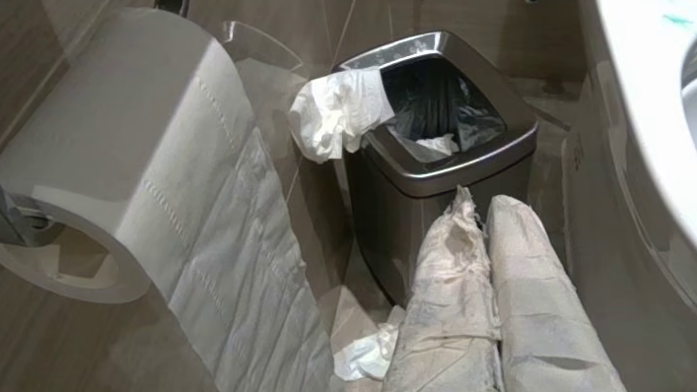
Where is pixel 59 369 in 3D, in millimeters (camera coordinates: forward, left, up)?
(337, 146, -89)

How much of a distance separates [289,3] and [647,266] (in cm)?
40.9

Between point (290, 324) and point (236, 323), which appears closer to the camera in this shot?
point (236, 323)

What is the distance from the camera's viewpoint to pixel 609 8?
0.596 meters

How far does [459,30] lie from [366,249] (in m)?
0.514

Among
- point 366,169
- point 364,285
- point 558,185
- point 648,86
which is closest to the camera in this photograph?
point 648,86

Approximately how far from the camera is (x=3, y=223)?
0.673 feet

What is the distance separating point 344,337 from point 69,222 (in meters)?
0.690

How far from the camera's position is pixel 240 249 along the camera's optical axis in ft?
0.985

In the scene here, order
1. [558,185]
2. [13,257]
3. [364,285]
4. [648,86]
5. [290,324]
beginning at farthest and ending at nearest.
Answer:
[558,185] → [364,285] → [648,86] → [290,324] → [13,257]

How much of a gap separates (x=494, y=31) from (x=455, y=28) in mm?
68

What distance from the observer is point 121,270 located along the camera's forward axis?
233mm

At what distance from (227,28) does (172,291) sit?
0.311 metres

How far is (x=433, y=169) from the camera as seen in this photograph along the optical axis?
65.5cm

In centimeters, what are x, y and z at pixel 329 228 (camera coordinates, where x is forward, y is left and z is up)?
(84.3, 2.2, -4.2)

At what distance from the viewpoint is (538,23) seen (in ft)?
3.685

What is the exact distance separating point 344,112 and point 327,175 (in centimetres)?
12.7

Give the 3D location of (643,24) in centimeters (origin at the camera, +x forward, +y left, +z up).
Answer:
(57.6, -26.9, 15.7)

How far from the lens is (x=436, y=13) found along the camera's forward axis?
1.150 m

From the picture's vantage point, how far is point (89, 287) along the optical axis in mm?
249

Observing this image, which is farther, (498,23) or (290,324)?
(498,23)

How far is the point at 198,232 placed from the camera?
10.34 inches

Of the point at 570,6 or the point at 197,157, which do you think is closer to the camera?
the point at 197,157
